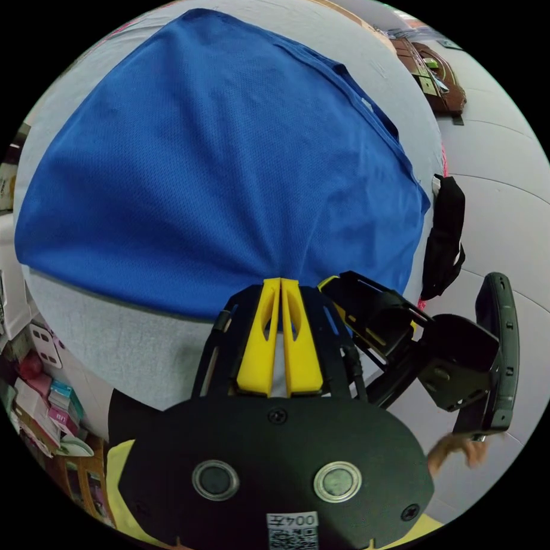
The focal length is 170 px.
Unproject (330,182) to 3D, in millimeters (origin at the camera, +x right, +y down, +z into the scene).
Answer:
(64, -109, 173)

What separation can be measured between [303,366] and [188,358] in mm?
147

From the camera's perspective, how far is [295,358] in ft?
0.224

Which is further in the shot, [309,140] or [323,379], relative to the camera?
[309,140]

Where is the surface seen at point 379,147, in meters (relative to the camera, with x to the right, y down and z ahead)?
(0.168, -0.210, 0.195)

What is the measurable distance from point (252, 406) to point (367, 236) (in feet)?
0.827

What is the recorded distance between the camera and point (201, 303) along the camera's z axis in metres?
0.136

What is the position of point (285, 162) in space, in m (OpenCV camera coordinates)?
(0.010, -0.111, 0.145)

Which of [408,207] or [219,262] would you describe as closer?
[219,262]

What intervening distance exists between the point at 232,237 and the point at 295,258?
0.071 meters

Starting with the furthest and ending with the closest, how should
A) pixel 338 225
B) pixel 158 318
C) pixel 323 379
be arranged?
1. pixel 338 225
2. pixel 158 318
3. pixel 323 379

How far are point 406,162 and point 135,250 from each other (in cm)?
43.9

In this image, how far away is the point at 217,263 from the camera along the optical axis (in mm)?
143

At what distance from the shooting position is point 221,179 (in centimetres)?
12.5

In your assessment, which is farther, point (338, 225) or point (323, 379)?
point (338, 225)

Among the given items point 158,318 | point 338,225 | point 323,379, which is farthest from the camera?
point 338,225

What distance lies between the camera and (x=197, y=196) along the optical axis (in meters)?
0.120

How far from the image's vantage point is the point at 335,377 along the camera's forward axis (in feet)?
0.192

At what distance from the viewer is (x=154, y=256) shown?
0.116 meters

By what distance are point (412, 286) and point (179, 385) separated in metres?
0.595

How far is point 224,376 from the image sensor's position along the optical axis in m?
0.059

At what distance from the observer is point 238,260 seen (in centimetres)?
15.1

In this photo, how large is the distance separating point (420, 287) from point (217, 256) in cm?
64.2
